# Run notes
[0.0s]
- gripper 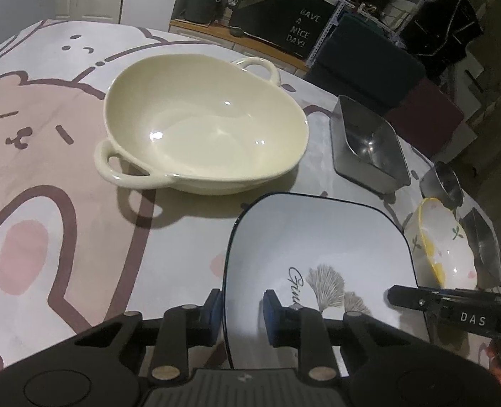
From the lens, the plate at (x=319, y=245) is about 21.3 centimetres away.
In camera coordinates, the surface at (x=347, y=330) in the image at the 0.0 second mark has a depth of 8.2 centimetres.
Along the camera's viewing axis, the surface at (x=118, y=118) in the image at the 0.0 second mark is 19.3 centimetres out.
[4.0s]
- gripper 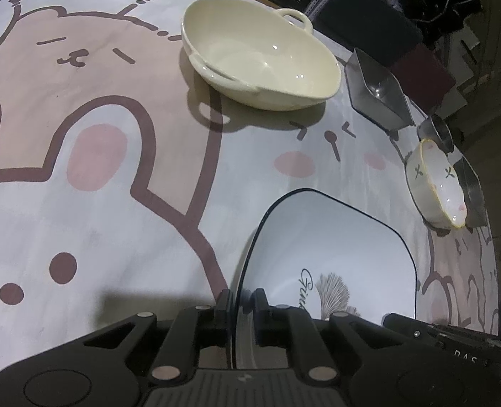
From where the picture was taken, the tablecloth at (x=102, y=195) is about 16.4 centimetres away.
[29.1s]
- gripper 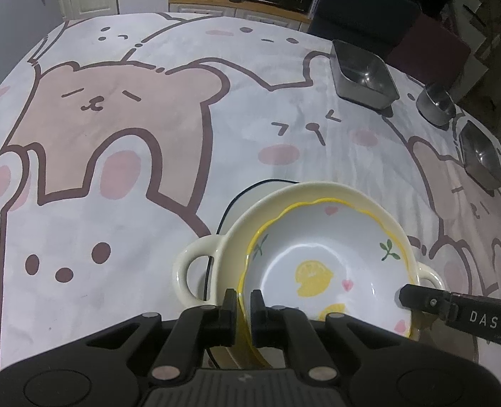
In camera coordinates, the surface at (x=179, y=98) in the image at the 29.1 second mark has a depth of 31.0 centimetres.
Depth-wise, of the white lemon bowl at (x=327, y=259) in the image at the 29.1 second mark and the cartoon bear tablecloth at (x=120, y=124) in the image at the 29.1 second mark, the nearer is the white lemon bowl.
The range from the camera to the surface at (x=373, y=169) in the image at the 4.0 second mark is 30.5 centimetres.
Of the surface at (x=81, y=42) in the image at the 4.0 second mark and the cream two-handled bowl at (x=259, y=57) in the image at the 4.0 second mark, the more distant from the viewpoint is the cream two-handled bowl at (x=259, y=57) in the image at the 4.0 second mark.
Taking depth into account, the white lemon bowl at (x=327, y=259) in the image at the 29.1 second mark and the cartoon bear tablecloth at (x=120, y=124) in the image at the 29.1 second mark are 26.8 centimetres apart.
